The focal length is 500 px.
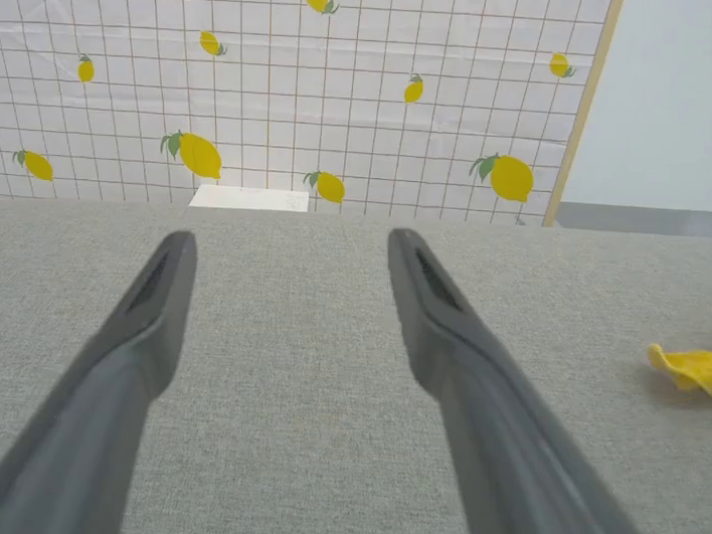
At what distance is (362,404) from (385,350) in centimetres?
4.3

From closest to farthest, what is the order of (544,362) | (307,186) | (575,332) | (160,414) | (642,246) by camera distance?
1. (160,414)
2. (544,362)
3. (575,332)
4. (642,246)
5. (307,186)

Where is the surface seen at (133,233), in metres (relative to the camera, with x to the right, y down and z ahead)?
(-0.178, -0.026, 0.370)

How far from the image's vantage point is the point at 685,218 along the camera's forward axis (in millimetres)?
1217

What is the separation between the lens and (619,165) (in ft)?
3.722

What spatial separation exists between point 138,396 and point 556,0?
35.69 inches

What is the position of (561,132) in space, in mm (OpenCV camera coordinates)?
(357, -240, 905)

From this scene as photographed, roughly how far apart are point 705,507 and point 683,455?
2.6 cm

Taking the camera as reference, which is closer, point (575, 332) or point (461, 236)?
point (575, 332)

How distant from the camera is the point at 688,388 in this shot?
0.974ft

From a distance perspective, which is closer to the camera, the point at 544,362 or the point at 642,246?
the point at 544,362

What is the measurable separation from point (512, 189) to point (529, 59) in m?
0.237

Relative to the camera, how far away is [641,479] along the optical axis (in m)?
0.247

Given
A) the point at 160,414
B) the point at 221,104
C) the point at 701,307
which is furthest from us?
the point at 221,104

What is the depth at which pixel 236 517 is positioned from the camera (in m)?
0.202

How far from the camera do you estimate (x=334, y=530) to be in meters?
0.206

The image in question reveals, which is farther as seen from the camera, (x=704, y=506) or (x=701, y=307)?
(x=701, y=307)

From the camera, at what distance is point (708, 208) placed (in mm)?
1207

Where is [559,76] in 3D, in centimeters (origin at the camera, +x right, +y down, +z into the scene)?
(33.8, -32.0, 85.1)

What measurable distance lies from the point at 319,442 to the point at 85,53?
83.9cm

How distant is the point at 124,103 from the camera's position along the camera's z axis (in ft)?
2.707

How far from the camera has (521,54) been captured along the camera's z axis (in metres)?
0.827

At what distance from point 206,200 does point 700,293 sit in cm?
73.9
